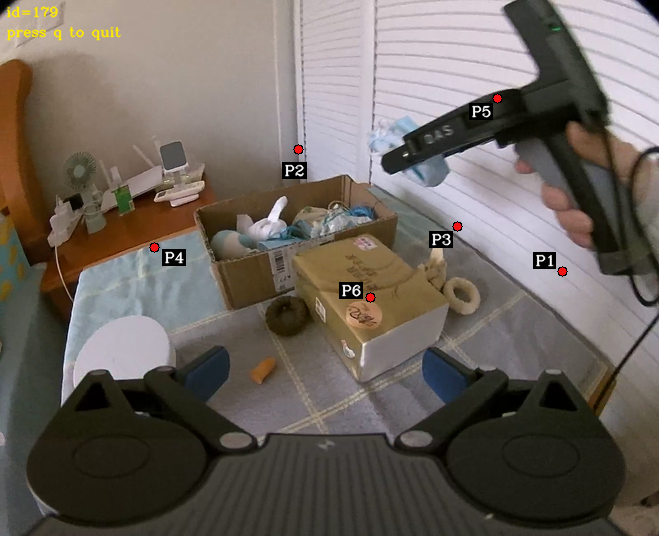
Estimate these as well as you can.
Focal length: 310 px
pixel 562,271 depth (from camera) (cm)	30
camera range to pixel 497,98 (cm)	12
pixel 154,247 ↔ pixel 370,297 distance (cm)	37
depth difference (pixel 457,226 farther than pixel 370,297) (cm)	20
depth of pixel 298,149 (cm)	100
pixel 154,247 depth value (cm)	44
